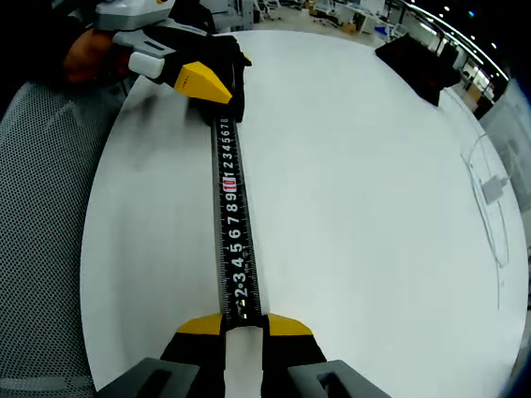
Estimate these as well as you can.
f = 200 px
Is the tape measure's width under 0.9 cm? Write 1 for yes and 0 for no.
0
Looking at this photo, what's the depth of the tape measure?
11.4 cm
